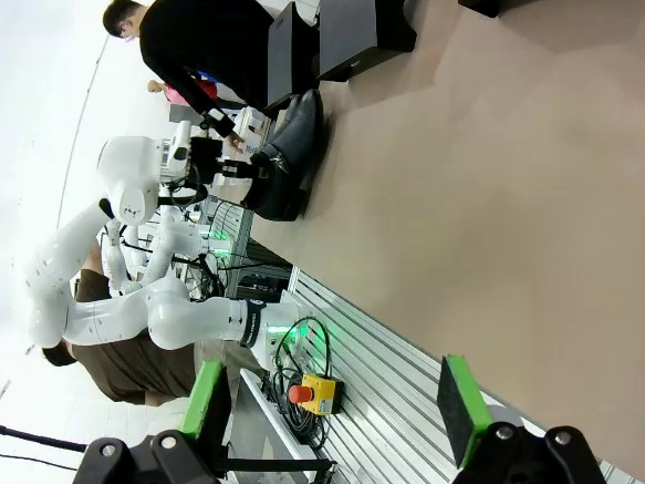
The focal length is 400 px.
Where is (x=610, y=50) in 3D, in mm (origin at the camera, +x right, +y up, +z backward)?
(242, 165, -249)

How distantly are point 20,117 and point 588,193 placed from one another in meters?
6.284

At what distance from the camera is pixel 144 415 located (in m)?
3.819

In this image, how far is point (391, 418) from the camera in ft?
2.092

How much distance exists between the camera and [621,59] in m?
0.238

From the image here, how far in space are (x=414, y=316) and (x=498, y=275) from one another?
12.5 cm

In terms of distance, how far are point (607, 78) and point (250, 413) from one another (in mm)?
1171

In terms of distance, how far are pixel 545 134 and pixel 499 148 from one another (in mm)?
58

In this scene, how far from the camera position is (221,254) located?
2239 mm

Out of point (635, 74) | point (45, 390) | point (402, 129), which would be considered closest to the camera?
point (635, 74)

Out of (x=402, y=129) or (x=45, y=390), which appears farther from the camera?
(x=45, y=390)

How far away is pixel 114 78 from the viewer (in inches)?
192.16

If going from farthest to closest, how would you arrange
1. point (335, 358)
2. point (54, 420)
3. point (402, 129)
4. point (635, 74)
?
point (54, 420)
point (335, 358)
point (402, 129)
point (635, 74)

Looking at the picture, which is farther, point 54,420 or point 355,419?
point 54,420

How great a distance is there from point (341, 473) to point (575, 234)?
0.675 metres

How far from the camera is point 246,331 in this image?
3.267 ft

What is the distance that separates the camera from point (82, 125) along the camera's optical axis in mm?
4741

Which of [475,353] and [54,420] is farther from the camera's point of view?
[54,420]

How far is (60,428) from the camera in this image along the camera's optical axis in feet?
9.749

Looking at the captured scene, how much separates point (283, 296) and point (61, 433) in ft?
10.891

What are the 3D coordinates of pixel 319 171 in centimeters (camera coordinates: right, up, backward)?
(-0.7, 14.0, -78.8)

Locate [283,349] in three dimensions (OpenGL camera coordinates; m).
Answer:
(-0.101, -0.280, -1.021)

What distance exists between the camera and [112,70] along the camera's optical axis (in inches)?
191.18
